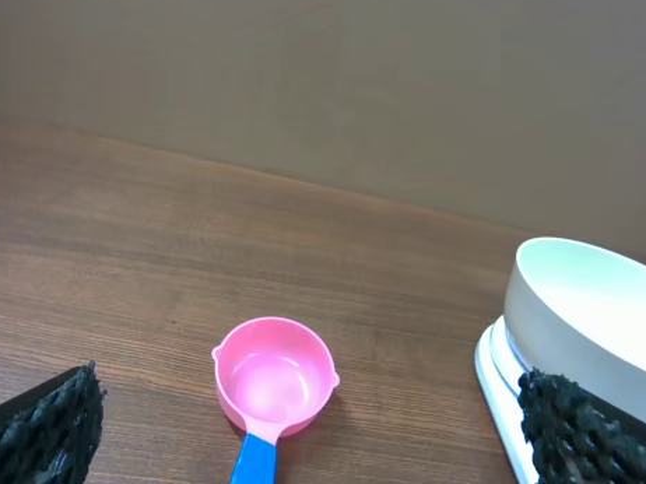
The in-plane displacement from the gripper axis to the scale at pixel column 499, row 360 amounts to 134 mm right and 163 mm down.
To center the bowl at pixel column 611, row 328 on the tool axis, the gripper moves 243 mm right and 165 mm down.
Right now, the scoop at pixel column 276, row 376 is 223 mm from the gripper tips.
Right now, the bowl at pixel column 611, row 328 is 375 mm from the gripper tips.
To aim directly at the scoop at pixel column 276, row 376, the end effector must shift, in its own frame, down.
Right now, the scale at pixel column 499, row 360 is 287 mm from the gripper tips.
